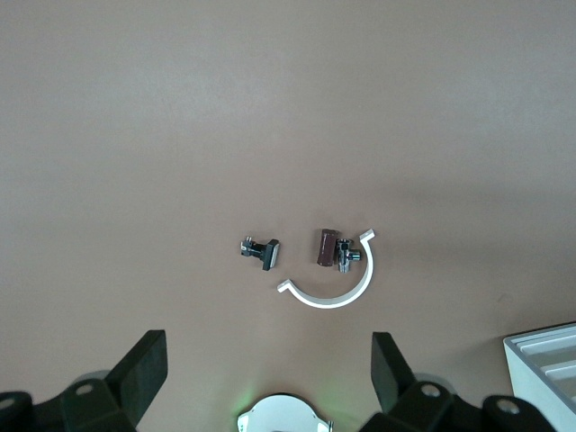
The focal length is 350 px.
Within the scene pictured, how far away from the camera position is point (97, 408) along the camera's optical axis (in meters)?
0.096

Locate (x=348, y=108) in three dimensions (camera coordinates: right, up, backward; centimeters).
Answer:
(9.4, 18.1, -56.6)

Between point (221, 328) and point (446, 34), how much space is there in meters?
0.638

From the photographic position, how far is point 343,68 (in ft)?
1.813

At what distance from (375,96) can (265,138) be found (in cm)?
19.2

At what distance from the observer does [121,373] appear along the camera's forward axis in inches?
4.55

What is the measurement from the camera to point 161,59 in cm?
56.8

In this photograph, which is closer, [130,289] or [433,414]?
[433,414]

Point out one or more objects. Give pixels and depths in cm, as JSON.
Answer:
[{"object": "red button", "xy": [325, 247], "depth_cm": 60.0}]

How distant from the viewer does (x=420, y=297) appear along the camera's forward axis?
636 millimetres

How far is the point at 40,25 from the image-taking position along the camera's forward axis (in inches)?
22.36

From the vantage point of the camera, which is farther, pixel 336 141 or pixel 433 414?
pixel 336 141

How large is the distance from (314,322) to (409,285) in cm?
19.0

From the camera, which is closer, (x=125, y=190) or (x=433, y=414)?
(x=433, y=414)

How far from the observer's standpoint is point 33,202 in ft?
2.109

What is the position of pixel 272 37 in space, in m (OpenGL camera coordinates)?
(-0.029, 0.289, -0.548)

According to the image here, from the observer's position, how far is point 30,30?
57.0 cm

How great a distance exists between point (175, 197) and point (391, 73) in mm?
421
